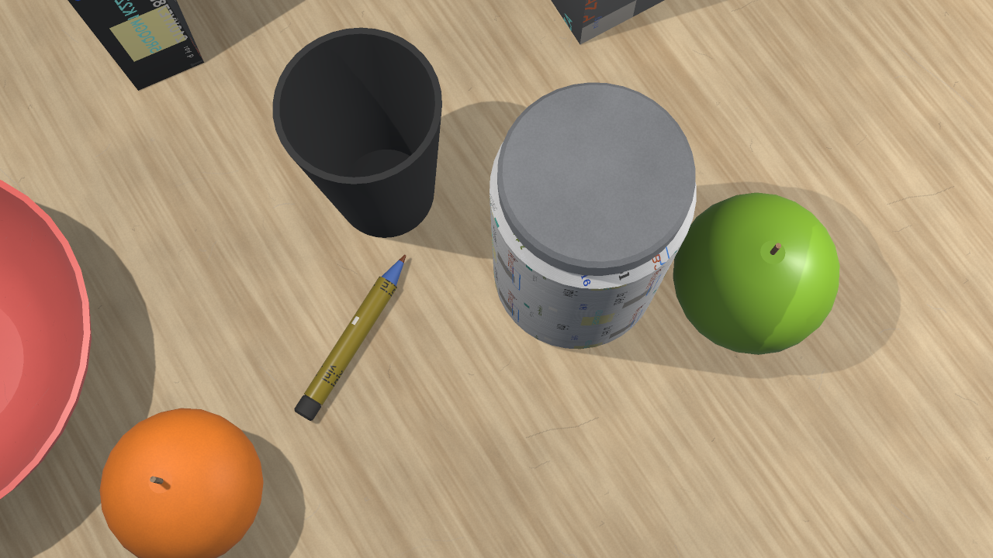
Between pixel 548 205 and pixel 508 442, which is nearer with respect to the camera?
pixel 548 205

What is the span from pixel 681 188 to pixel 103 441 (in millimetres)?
314

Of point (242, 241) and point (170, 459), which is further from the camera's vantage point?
point (242, 241)

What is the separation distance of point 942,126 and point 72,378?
0.463 metres

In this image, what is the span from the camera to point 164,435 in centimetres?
46.3

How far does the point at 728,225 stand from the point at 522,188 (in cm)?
12.4

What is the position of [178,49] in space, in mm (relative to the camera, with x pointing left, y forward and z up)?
(168, 555, 121)

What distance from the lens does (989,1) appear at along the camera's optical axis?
58.2 centimetres

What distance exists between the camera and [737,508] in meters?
0.512

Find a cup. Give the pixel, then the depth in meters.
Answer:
(364,126), 0.533 meters

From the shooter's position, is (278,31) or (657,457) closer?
(657,457)

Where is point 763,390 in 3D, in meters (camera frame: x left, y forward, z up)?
(-0.133, 0.527, -0.056)

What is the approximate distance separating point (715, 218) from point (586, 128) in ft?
0.352

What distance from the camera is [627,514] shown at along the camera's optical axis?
51.1cm

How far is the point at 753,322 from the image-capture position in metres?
0.475

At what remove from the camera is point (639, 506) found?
0.512 metres

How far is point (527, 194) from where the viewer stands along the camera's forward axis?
403mm

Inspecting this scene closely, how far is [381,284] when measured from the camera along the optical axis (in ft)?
1.746
